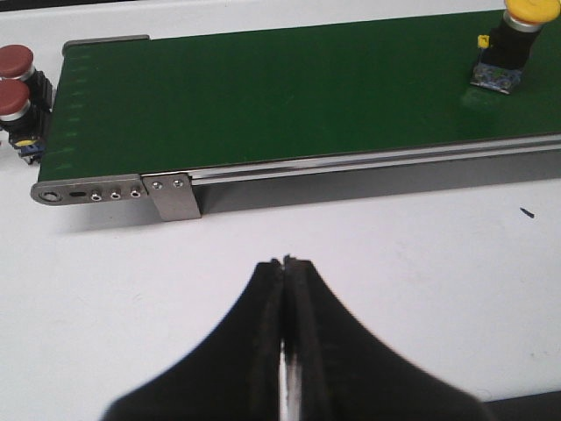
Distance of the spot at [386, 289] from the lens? 14 in
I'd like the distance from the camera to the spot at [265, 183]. 16 in
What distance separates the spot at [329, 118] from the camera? 14 in
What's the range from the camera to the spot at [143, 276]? 14 in
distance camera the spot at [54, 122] 14 in
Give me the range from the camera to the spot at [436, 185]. 16 in
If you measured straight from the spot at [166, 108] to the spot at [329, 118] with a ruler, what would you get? 5 in
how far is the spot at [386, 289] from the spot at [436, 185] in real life 5 in
